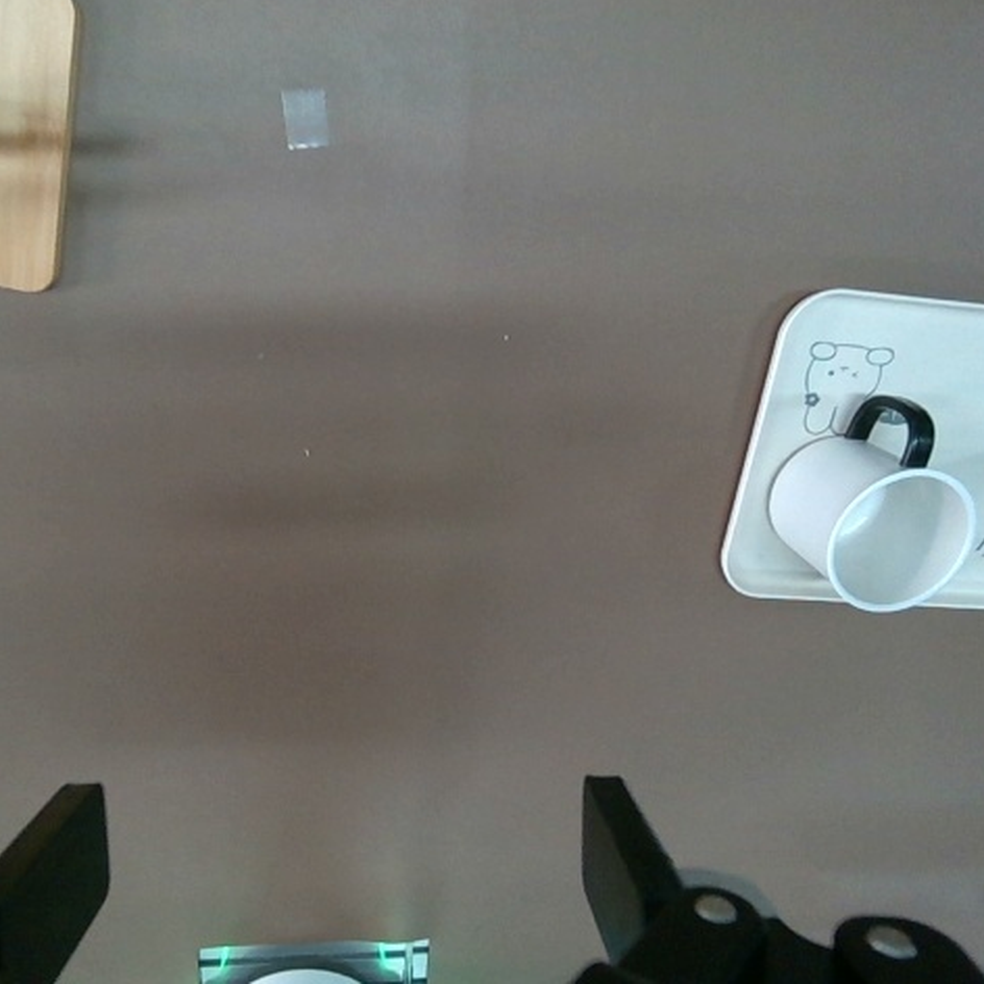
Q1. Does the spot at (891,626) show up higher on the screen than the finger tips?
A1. yes

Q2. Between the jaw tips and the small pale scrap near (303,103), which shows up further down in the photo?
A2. the jaw tips

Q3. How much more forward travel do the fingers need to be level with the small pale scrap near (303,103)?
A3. 30.8 centimetres

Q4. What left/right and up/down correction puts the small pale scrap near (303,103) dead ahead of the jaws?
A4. left 4.5 centimetres and up 25.4 centimetres

